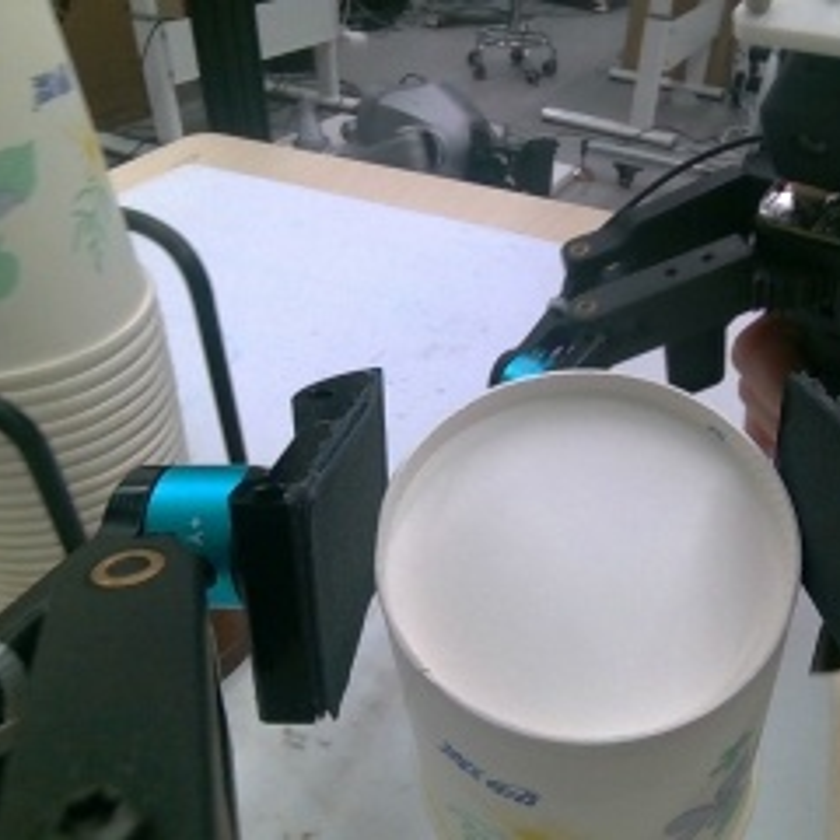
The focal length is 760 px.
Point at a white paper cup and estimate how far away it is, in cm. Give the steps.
Pixel: (589, 547)
Edges: (383, 605), (792, 605)
Size in pixels = 792 - 383 = 409 px
Physical size ≈ 4.4 cm
Depth = focal length × physical size / size in pixels = 760 × 4.4 / 409 = 8.2 cm
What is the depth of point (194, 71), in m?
2.129
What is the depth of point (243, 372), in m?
0.386
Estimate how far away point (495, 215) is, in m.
0.588
